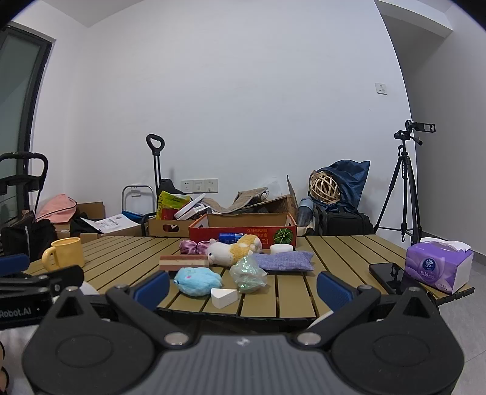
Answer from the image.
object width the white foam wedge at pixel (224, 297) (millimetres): 30
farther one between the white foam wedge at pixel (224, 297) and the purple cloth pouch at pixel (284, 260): purple cloth pouch
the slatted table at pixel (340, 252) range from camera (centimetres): 59
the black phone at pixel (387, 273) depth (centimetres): 38
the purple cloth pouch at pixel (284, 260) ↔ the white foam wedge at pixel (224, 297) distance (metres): 0.17
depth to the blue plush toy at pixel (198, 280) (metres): 0.37
